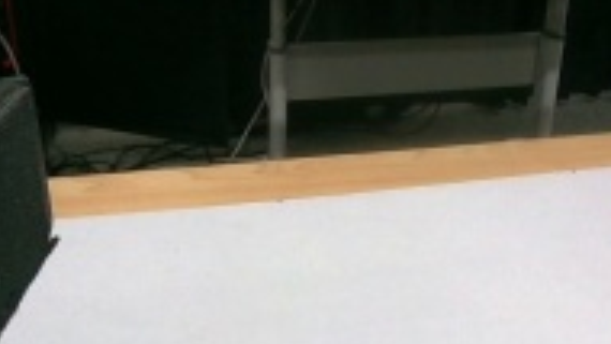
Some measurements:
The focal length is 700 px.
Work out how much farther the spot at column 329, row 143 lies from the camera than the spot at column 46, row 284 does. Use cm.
190.3 centimetres
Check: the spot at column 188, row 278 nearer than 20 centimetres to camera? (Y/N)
N
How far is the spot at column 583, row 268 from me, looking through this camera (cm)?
36.7 centimetres
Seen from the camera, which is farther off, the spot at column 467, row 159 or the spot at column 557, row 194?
the spot at column 467, row 159
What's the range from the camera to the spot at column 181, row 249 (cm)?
38.1 centimetres
